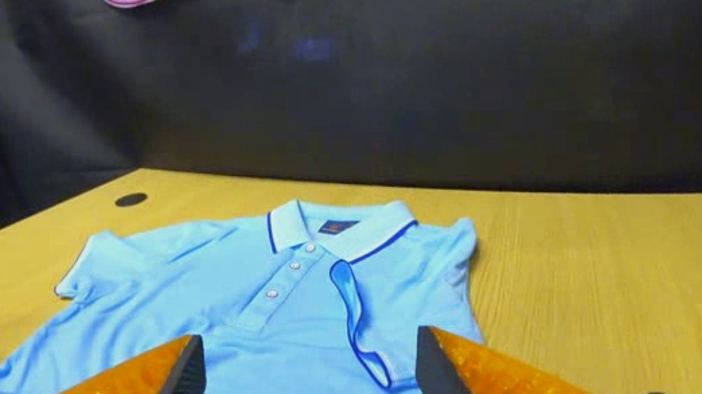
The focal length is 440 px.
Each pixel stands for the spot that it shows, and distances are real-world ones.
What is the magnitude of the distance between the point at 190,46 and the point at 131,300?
0.425m

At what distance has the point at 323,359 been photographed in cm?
28.6

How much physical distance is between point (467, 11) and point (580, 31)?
13.8cm

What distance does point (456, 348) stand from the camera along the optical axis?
5.21 inches

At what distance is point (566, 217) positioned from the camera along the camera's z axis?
0.438m

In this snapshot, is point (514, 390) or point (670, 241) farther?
point (670, 241)

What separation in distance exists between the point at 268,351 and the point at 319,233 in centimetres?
19.9

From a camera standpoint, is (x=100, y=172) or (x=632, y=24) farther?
(x=100, y=172)

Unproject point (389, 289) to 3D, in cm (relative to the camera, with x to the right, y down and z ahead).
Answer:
(3.3, 9.0, 35.9)

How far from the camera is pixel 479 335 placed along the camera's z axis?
286mm

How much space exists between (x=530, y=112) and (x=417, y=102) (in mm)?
143

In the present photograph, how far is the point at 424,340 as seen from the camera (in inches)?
5.94

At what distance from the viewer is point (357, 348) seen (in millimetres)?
286

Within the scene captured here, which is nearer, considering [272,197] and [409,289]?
[409,289]

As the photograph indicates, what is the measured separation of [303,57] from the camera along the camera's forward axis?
53.9cm

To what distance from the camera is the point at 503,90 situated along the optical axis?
479mm

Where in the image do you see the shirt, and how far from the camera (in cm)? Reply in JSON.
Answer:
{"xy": [416, 277], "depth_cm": 36.7}

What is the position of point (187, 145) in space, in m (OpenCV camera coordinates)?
(-0.270, -0.093, 0.672)
